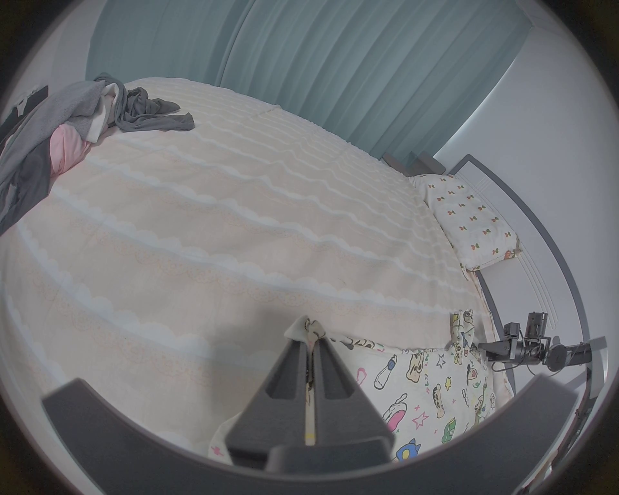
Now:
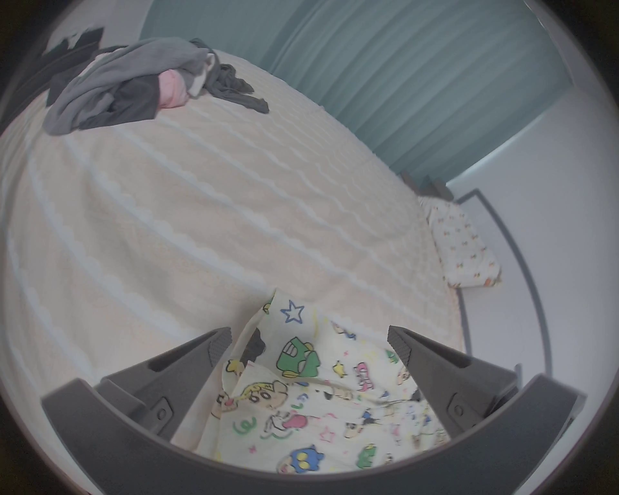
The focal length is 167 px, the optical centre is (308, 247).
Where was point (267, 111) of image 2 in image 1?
[191, 127]
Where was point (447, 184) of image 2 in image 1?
[434, 156]
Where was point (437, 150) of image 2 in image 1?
[415, 123]
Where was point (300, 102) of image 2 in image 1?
[247, 106]
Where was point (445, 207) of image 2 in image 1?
[440, 182]
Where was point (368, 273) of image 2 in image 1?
[375, 333]
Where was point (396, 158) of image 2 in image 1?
[374, 141]
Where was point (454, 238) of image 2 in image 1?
[461, 216]
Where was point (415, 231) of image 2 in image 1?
[419, 223]
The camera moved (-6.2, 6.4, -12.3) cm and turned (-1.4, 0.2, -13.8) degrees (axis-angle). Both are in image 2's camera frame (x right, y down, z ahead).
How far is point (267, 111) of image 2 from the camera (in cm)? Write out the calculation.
Match in image 1: (191, 127)
Lens distortion: too large to triangulate
Depth ≈ 36.8 cm
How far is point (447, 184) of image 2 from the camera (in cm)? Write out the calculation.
Match in image 1: (434, 156)
Lens distortion: too large to triangulate
Depth ≈ 119.5 cm
